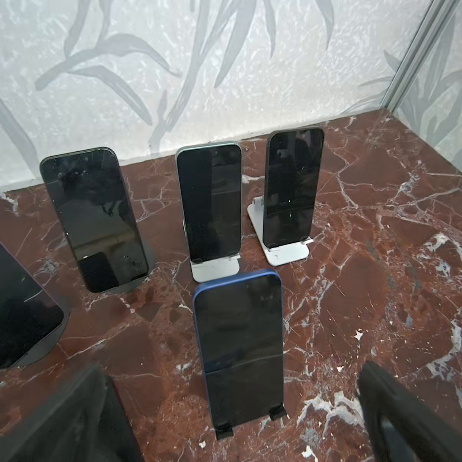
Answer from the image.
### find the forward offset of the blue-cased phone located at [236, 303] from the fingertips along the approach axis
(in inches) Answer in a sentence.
The along-axis distance from the fingertips to the blue-cased phone located at [236, 303] works out to 3.6 in.

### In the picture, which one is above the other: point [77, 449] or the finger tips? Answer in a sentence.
The finger tips appear above point [77, 449] in the picture.

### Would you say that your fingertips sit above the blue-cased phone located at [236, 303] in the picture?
No.

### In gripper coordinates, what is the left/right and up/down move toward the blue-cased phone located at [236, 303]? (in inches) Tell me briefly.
It's 0.2 in to the right and 2.0 in down.

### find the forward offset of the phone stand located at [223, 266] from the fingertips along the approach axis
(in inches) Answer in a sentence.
The along-axis distance from the fingertips to the phone stand located at [223, 266] works out to 9.5 in.

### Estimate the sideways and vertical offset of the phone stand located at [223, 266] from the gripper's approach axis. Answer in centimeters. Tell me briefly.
It's 1.1 cm to the left and 12.1 cm down.

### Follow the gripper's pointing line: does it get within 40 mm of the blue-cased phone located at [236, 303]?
No

